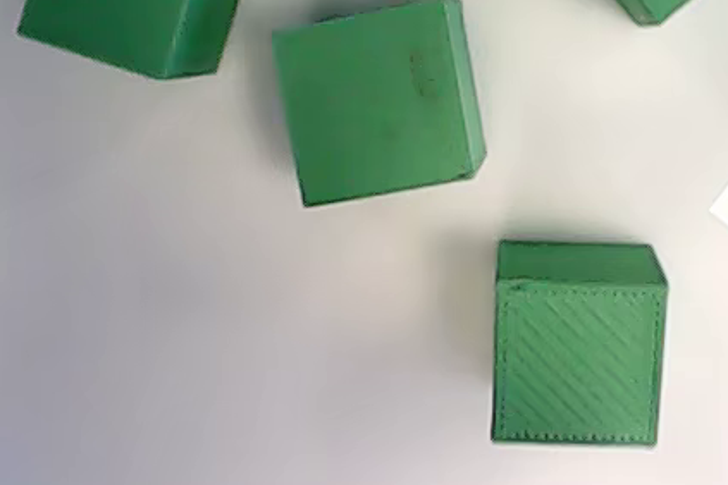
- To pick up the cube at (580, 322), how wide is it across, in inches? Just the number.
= 0.8
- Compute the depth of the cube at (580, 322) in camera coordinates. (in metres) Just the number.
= 0.121
